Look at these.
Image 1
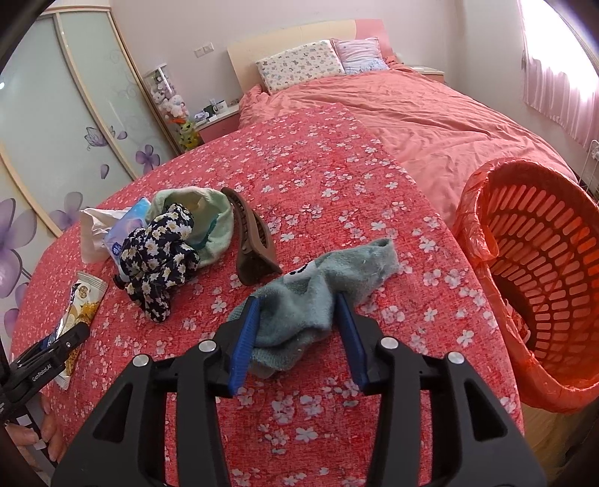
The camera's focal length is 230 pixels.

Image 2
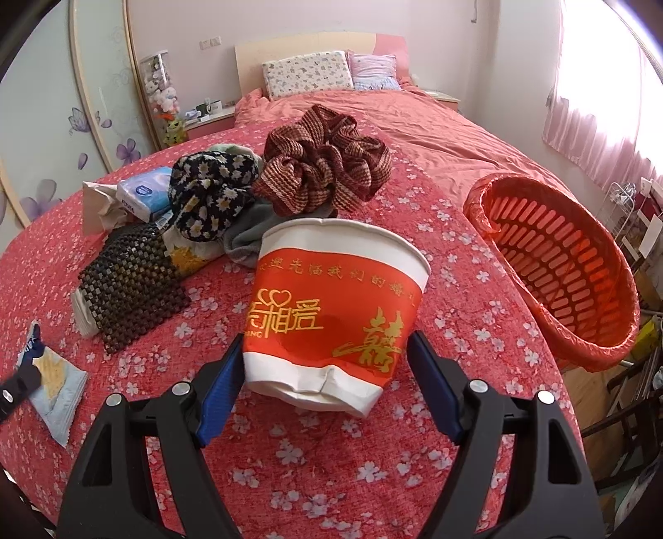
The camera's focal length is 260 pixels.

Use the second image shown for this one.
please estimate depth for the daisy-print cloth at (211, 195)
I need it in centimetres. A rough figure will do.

15cm

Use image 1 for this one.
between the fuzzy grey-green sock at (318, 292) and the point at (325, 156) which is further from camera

the point at (325, 156)

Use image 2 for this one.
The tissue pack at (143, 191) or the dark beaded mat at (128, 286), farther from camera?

the tissue pack

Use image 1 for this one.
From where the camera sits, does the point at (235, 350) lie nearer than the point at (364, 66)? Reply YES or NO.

YES

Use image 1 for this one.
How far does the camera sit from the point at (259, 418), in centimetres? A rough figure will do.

10cm

